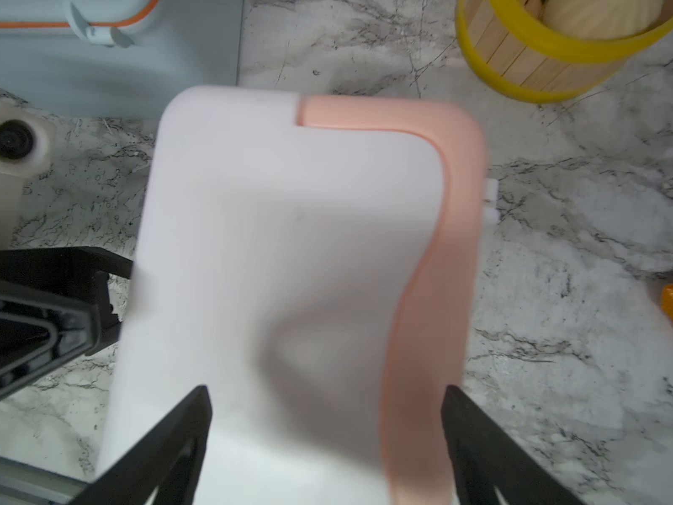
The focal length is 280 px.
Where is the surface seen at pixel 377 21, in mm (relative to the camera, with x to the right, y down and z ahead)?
(43, -228, 294)

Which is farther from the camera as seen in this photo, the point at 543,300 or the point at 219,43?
the point at 543,300

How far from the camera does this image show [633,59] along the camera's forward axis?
280 mm

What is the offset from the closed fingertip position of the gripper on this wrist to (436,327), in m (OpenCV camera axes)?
(0.045, -0.018, 0.027)

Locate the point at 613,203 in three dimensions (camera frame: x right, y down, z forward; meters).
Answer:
(0.261, -0.043, 0.273)

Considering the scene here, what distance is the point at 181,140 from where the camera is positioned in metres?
0.136

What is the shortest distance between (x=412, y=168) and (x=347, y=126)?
3.5 cm

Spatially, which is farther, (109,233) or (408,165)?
(109,233)

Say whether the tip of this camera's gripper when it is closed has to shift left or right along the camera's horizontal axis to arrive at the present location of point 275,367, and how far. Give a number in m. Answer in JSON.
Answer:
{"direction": "left", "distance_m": 0.025}

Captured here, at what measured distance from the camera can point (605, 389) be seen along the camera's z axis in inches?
10.34

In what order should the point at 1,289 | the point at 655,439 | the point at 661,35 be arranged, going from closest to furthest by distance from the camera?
the point at 1,289, the point at 661,35, the point at 655,439

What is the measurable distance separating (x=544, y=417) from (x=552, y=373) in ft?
0.120

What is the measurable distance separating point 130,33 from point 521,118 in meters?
0.331

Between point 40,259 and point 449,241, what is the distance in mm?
207

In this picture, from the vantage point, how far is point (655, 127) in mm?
276

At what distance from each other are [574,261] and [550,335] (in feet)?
0.223

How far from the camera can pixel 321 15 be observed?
297mm

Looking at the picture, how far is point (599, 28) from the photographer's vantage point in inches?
8.94

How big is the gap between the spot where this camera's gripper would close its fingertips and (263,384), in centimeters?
4.4

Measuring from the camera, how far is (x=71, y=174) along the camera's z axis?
298 millimetres

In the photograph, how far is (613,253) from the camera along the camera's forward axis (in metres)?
0.270

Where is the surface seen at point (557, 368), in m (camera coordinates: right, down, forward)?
(0.200, 0.097, 0.265)

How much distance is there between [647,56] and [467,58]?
17.2 centimetres

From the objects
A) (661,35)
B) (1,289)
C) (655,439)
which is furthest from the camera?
(655,439)

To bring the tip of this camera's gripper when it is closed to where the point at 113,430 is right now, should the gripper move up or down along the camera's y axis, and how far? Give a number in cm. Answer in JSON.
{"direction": "down", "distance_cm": 3.0}

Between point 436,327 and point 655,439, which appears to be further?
point 655,439

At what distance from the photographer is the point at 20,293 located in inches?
4.27
